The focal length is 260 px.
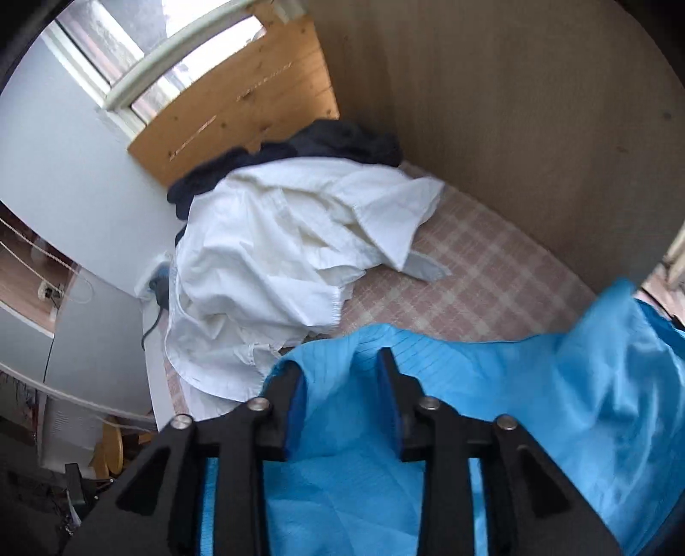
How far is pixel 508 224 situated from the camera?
0.882 ft

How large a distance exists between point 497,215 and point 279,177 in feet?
0.838

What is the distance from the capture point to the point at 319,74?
416 millimetres

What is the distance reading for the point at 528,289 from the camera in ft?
0.742

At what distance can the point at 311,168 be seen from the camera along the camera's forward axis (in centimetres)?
23.8

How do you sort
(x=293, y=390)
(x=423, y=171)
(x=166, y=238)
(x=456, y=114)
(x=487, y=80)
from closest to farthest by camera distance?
1. (x=293, y=390)
2. (x=487, y=80)
3. (x=456, y=114)
4. (x=423, y=171)
5. (x=166, y=238)

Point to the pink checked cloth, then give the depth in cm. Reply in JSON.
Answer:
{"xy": [492, 273], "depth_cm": 25.2}

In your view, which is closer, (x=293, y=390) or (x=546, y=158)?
(x=293, y=390)

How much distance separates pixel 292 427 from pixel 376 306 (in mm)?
222

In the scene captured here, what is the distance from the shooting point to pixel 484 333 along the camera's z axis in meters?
0.225

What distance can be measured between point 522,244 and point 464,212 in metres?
0.086

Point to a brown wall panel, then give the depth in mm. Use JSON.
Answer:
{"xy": [535, 128], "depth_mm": 172}

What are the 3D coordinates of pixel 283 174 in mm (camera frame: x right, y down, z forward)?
(-56, -104, 228)

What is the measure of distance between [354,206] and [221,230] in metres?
0.121

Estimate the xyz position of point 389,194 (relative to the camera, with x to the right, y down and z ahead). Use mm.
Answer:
(45, -89, 243)

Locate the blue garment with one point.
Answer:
(556, 406)

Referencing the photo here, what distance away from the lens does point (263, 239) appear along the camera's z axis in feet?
0.749

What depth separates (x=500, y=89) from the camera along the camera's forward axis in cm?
17.5

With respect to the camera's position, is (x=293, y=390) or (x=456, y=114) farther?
(x=456, y=114)

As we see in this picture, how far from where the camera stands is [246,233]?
221mm
